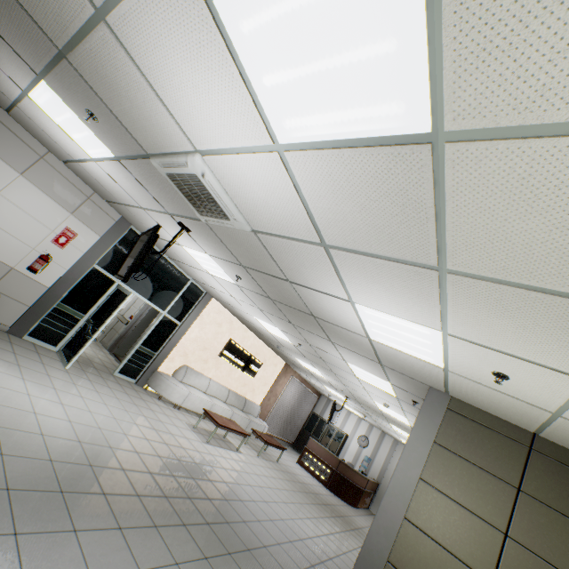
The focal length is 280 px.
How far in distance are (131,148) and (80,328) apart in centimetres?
532

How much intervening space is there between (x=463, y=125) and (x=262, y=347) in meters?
11.3

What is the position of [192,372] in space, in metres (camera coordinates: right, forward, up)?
(-2.98, 9.22, -2.87)

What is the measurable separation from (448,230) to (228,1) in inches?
64.1

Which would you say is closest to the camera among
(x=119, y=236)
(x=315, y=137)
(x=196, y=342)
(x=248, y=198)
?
(x=315, y=137)

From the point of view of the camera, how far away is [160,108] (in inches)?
91.3

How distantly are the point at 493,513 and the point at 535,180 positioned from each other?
3.95m

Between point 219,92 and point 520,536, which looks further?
point 520,536

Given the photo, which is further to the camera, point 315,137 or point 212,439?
point 212,439

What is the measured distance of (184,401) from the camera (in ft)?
27.5

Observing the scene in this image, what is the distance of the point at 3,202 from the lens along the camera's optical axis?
5262mm

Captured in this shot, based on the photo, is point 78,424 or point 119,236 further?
point 119,236

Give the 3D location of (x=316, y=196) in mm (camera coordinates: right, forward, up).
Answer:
(236, 2125, 654)

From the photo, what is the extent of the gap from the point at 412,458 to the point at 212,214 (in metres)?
4.14

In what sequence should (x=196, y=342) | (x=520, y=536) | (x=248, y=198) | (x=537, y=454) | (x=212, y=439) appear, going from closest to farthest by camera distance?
(x=248, y=198), (x=520, y=536), (x=537, y=454), (x=212, y=439), (x=196, y=342)

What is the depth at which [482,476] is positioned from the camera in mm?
3496

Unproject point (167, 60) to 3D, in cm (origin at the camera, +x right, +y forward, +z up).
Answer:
(-76, 184, 145)

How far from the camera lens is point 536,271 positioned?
1.58 meters

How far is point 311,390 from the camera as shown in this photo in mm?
16078

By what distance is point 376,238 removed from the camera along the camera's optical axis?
6.98ft

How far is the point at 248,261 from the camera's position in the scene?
4.27m

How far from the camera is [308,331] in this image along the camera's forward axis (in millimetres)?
5789

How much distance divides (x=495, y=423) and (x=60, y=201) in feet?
27.8
